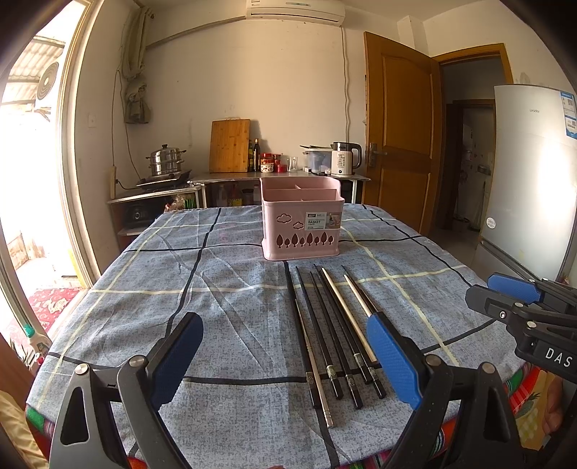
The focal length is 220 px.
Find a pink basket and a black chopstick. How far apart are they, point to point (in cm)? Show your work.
Pink basket: pixel (301, 209), depth ≈ 37.7 cm
Black chopstick: pixel (355, 396), depth ≈ 16.8 cm
Offset across the image ≈ 21.2 cm
Depth offset = 37.7 - 16.8 = 20.9 cm
Distance = sqrt(offset across the image^2 + depth offset^2) = sqrt(21.2^2 + 20.9^2) = 29.8 cm
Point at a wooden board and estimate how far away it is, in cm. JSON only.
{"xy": [229, 137], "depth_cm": 152.6}
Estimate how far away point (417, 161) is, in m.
1.47
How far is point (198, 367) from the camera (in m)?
0.20
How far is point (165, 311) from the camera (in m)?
0.27
